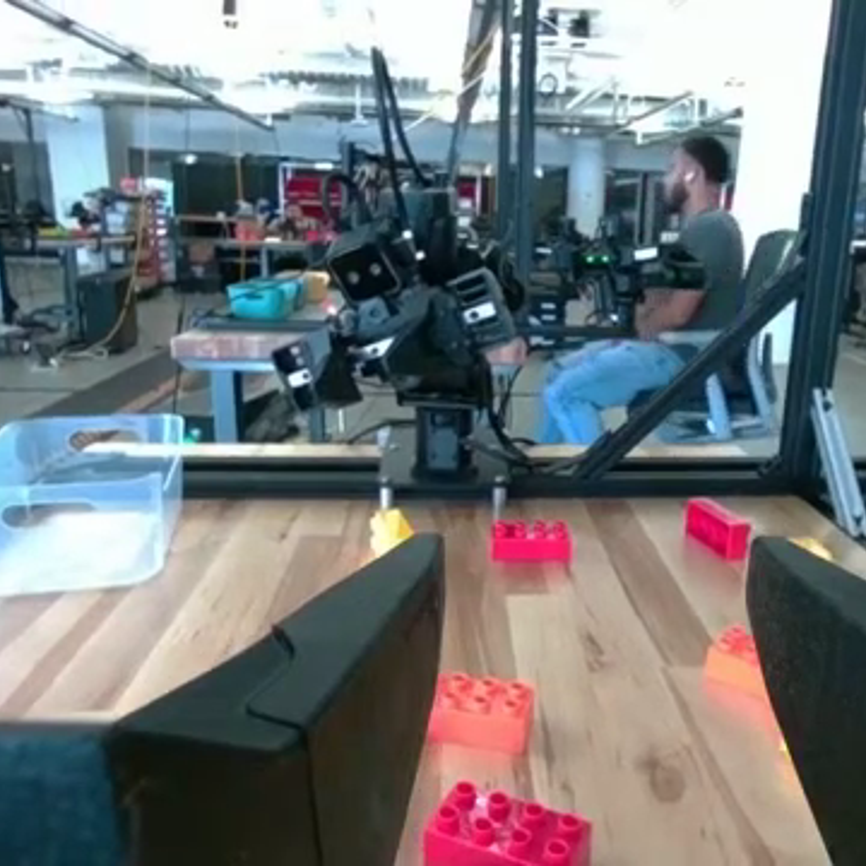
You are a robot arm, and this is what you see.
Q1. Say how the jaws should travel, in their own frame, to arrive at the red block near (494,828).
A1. left: 3.0 cm, down: 20.5 cm, forward: 15.0 cm

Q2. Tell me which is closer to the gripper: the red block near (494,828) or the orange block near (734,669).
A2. the red block

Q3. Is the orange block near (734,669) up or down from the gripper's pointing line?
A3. down

